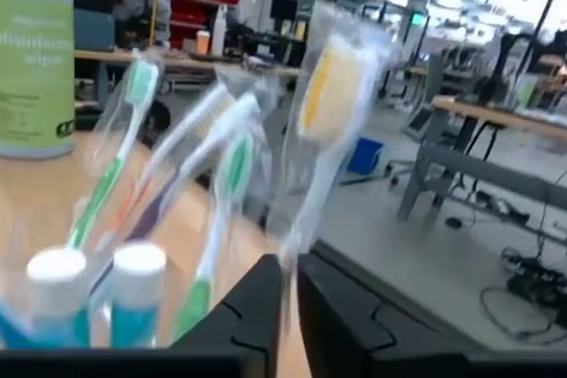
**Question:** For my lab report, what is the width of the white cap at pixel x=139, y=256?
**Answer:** 2.1 centimetres

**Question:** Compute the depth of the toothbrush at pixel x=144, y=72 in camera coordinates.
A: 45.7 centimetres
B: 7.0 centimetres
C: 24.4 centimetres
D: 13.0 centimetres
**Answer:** C: 24.4 centimetres

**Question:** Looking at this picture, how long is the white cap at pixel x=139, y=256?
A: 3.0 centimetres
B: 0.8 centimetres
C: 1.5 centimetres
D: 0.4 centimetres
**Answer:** A: 3.0 centimetres

